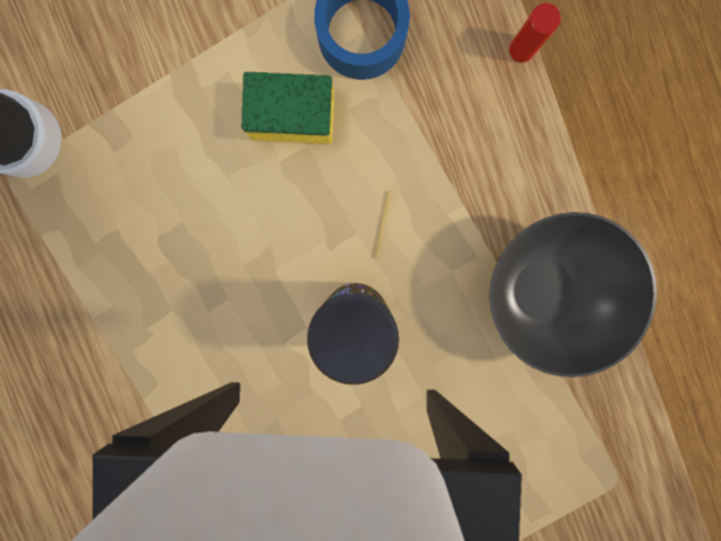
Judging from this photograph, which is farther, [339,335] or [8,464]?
[8,464]

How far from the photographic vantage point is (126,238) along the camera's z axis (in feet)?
1.087

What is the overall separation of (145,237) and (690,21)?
171.2 cm

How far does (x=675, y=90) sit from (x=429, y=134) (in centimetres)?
127.9

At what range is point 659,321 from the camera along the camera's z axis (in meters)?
1.005

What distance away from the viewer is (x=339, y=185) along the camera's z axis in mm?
328

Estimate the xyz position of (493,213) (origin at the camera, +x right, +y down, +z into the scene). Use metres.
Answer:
(0.154, -0.066, 0.329)

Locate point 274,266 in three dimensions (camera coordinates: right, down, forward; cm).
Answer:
(-10.1, -0.5, 33.1)

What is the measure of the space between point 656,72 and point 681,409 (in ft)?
3.880

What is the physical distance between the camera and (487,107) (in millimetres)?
324

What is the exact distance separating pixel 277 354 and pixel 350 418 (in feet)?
0.380

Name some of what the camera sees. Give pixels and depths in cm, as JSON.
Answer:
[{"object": "cylinder", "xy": [534, 32], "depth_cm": 28.2}, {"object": "can", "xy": [353, 335], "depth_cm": 22.3}, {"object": "bowl", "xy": [572, 294], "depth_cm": 32.7}, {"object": "sponge", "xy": [287, 107], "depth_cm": 29.7}]

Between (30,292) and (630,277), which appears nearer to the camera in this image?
(630,277)

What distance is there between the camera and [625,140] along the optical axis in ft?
3.221

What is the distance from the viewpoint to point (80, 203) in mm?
330

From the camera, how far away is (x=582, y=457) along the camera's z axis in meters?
0.338

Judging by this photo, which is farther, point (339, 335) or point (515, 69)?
point (515, 69)

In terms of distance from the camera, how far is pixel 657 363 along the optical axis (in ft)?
3.314
